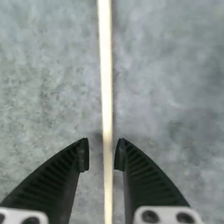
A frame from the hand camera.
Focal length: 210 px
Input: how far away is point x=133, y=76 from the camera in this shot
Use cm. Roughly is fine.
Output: 12 cm
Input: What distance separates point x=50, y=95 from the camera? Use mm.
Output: 120 mm
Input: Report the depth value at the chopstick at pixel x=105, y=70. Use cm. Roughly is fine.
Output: 11 cm
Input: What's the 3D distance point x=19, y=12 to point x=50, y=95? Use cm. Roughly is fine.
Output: 4 cm
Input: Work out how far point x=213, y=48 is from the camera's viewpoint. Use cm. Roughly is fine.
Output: 12 cm
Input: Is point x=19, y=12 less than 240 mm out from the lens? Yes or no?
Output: yes
